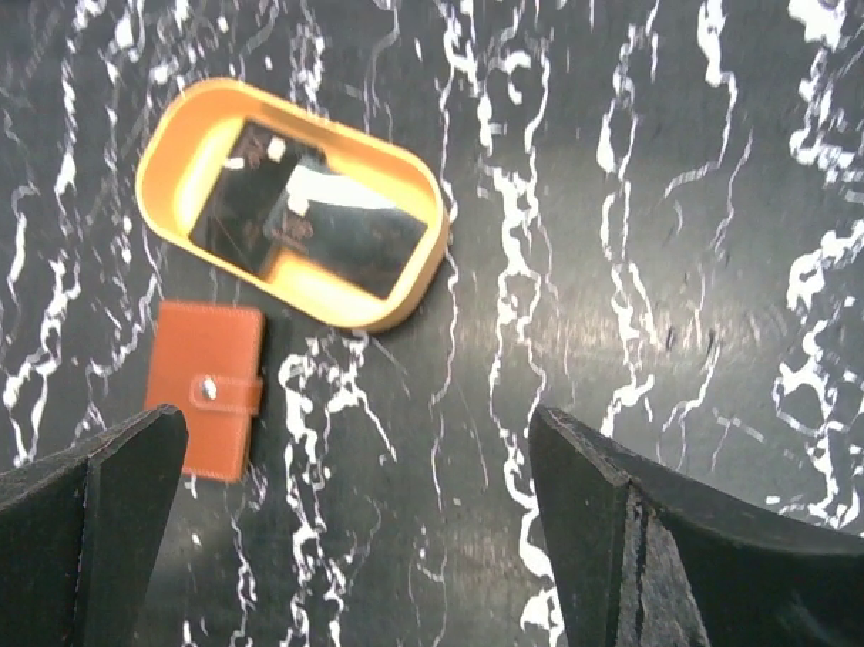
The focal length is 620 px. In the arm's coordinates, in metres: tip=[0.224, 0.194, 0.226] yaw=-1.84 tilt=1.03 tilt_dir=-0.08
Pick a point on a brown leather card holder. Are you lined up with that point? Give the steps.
Brown leather card holder: pixel (205, 354)
Where the gripper would land, going straight down: (475, 423)
Error right in the picture ≈ -0.161 m
Error up in the picture ≈ 0.042 m
Picture right, in the arm's axes = (cos(yaw), sin(yaw)) = (cos(-1.84), sin(-1.84)) = (-0.266, -0.964)
Picture up, in the arm's axes = (-sin(yaw), cos(yaw)) = (0.964, -0.266)
Move = error right × picture right + error up × picture up = -0.161 × (-0.266, -0.964) + 0.042 × (0.964, -0.266) = (0.083, 0.144) m
New position = tip + move = (0.224, 0.194) + (0.083, 0.144) = (0.307, 0.338) m
Distance to move = √(0.083² + 0.144²) = 0.166 m
Lined up (within 0.02 m)? 0.166 ≥ 0.02, so no
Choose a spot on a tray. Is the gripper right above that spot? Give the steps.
Tray: pixel (201, 121)
Where the gripper would land, going straight down: (475, 423)
Error right in the picture ≈ -0.167 m
Error up in the picture ≈ 0.192 m
Picture right, in the arm's axes = (cos(yaw), sin(yaw)) = (cos(-1.84), sin(-1.84)) = (-0.266, -0.964)
Picture up, in the arm's axes = (-sin(yaw), cos(yaw)) = (0.964, -0.266)
Move = error right × picture right + error up × picture up = -0.167 × (-0.266, -0.964) + 0.192 × (0.964, -0.266) = (0.230, 0.110) m
New position = tip + move = (0.224, 0.194) + (0.230, 0.110) = (0.454, 0.304) m
Distance to move = √(0.230² + 0.110²) = 0.255 m
Lined up (within 0.02 m)? 0.255 ≥ 0.02, so no
